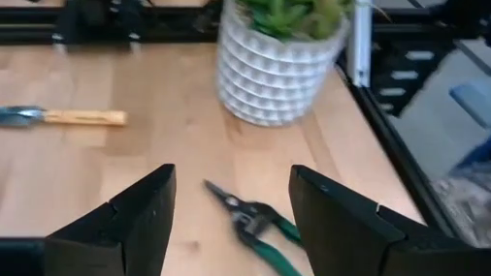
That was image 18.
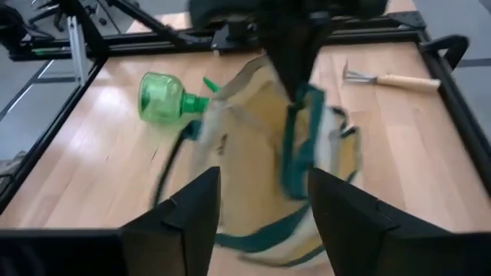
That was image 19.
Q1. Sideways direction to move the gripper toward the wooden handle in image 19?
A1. right

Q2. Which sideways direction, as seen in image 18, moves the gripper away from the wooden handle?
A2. right

